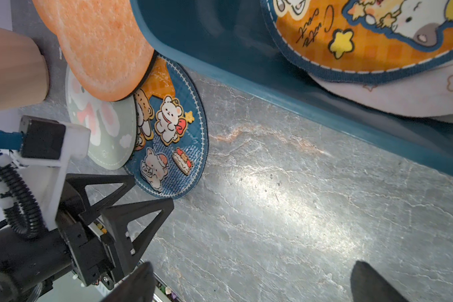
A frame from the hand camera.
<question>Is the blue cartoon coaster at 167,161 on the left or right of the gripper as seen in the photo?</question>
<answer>The blue cartoon coaster at 167,161 lies to the gripper's left.</answer>
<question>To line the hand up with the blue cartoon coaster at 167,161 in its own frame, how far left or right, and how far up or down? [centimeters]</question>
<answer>To center the blue cartoon coaster at 167,161 on the tool axis, the gripper moves 10.6 centimeters to the left and 4.8 centimeters down.</answer>
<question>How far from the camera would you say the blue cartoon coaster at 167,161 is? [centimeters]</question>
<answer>The estimated depth of the blue cartoon coaster at 167,161 from the camera is 28.1 centimeters.</answer>
